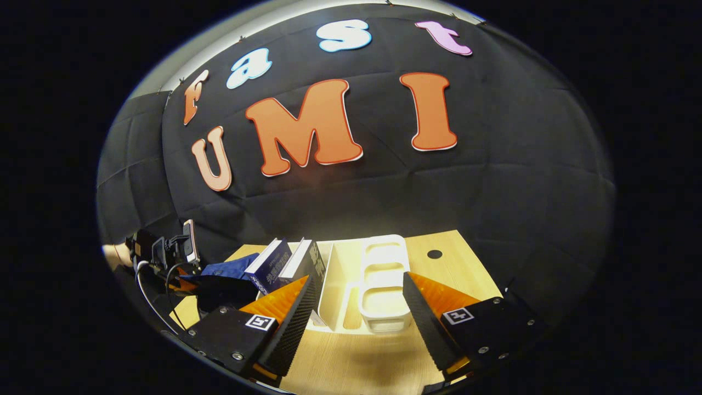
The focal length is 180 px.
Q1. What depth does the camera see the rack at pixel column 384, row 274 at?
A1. Somewhere near 13.1 inches.

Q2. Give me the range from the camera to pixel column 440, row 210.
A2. Its depth is about 23.8 inches.

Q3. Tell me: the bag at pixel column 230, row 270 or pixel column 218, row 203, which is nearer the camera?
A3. Looks like the bag at pixel column 230, row 270.

